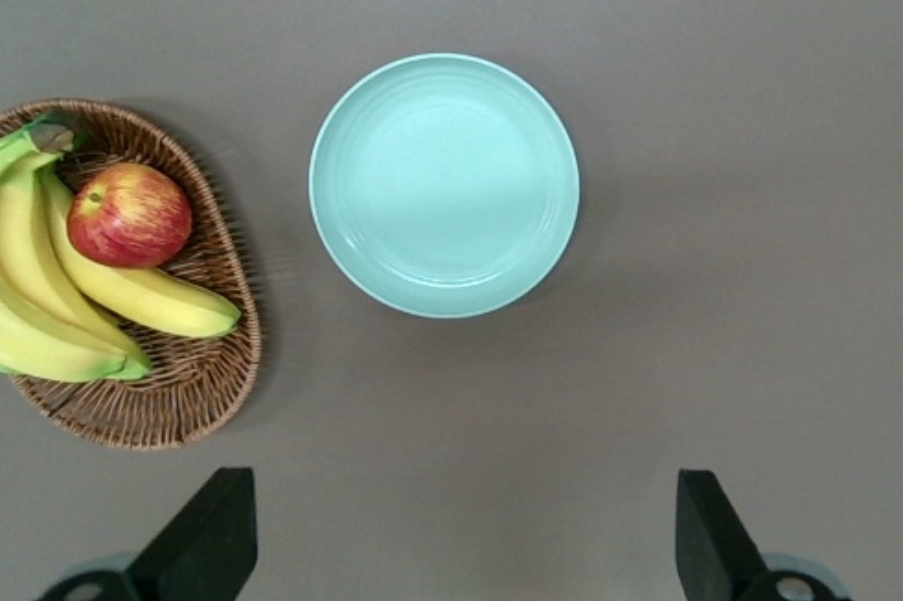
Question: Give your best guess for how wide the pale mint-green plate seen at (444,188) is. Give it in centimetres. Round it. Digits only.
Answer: 20

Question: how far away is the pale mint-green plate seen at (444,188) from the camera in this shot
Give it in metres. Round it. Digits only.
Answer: 0.54

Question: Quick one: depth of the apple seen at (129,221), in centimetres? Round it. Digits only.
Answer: 48

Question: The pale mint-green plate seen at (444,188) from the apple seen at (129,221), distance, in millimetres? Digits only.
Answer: 217

